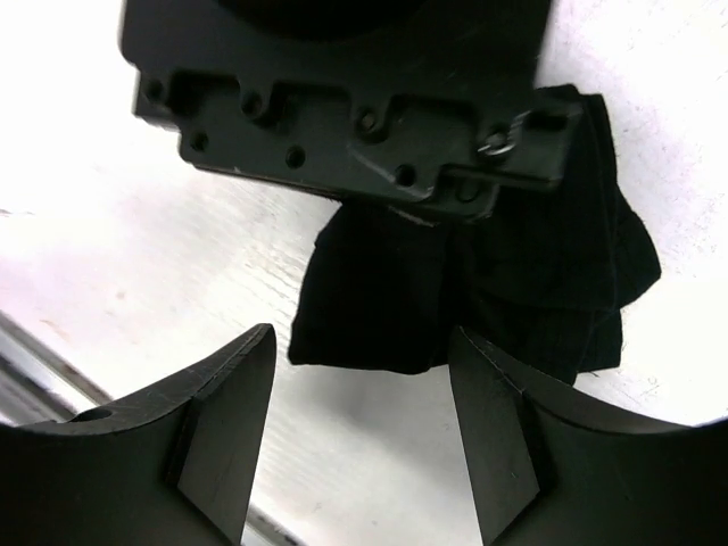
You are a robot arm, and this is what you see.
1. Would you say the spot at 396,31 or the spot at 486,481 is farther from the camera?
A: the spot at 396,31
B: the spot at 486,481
B
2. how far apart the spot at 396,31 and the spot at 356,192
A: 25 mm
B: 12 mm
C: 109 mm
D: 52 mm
A
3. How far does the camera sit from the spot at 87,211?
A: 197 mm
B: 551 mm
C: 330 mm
A
